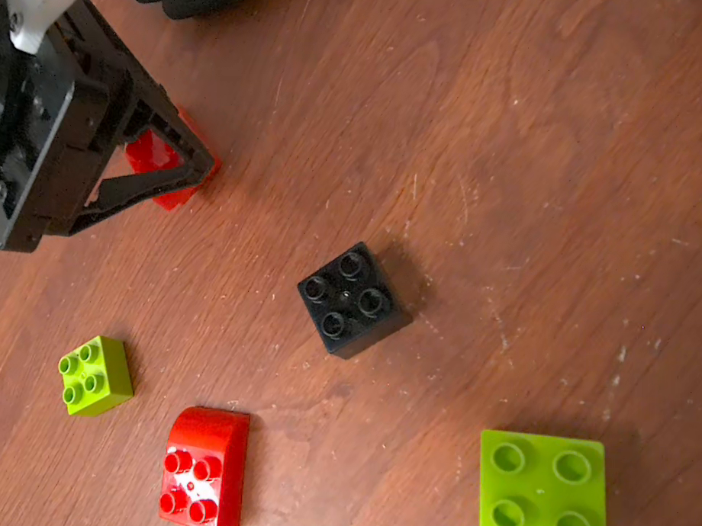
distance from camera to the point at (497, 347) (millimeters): 205
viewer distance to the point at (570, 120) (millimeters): 219
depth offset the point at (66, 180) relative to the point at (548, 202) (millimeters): -59
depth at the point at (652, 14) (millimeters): 220
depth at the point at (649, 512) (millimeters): 182
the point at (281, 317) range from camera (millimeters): 233
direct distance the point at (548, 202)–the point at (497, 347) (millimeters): 51
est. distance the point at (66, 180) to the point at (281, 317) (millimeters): 111
